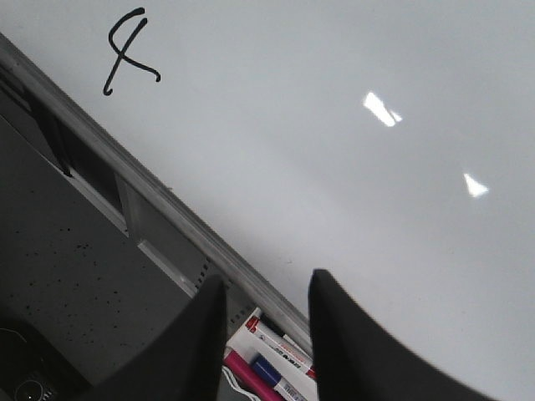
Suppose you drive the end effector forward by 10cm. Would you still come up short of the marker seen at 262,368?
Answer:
yes
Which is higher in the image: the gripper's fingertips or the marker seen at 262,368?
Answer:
the gripper's fingertips
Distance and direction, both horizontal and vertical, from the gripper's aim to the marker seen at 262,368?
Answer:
left 0.6cm; down 24.8cm
